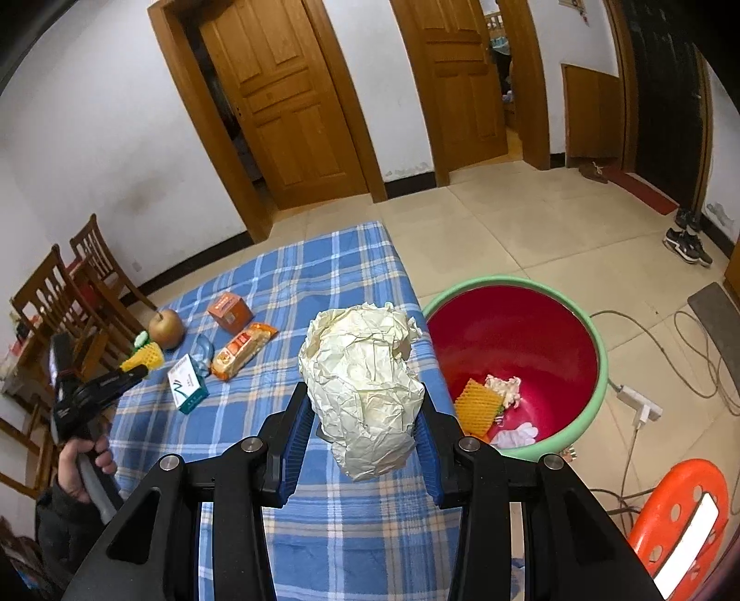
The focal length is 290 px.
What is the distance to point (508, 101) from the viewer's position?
2136 mm

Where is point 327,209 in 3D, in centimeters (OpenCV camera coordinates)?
(-25.9, -76.8, 195.6)

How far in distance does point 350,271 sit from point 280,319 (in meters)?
0.126

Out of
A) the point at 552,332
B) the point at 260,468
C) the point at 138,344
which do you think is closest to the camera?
the point at 260,468

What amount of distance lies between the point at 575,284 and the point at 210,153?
208.4 cm

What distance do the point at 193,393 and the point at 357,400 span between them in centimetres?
32.4

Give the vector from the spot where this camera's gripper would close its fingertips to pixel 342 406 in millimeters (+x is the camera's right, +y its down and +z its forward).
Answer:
(-8, -6, -36)

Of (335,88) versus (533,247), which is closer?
(533,247)

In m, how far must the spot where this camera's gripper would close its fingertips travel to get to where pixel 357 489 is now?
0.141

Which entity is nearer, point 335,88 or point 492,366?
point 492,366

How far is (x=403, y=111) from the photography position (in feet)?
4.533

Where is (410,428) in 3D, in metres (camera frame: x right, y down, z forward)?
(0.016, 0.038, 0.092)

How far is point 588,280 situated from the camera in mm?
920

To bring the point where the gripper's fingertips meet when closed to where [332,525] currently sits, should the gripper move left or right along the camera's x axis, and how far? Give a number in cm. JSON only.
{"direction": "left", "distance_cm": 2.7}

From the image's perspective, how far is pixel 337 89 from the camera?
1.366 meters

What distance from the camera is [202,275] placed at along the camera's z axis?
6.206 ft

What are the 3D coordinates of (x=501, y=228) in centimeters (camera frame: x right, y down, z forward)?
(70.7, -45.0, 129.5)

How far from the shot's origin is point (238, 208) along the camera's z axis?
1.721m

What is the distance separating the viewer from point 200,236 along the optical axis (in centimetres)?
180.1

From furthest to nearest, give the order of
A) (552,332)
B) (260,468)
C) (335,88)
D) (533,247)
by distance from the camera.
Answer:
(335,88)
(533,247)
(552,332)
(260,468)

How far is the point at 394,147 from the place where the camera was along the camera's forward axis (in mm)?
1551

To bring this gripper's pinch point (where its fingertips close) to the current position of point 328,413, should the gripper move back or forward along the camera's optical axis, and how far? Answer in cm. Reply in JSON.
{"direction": "back", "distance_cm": 3.4}

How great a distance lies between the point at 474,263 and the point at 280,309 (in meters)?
1.006

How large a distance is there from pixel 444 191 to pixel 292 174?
112.8 centimetres

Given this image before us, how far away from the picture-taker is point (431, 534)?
0.172m

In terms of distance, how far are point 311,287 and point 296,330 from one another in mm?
78

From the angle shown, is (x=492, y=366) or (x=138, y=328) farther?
(x=138, y=328)
